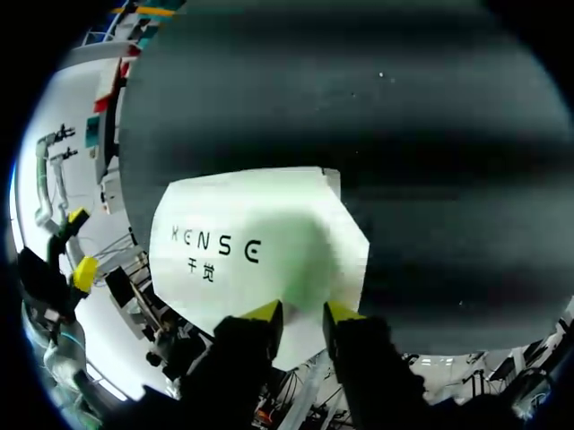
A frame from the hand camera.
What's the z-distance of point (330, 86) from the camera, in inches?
4.7 in, roughly.
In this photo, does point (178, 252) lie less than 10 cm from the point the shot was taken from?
No
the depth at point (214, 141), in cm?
About 18.5 cm from the camera.
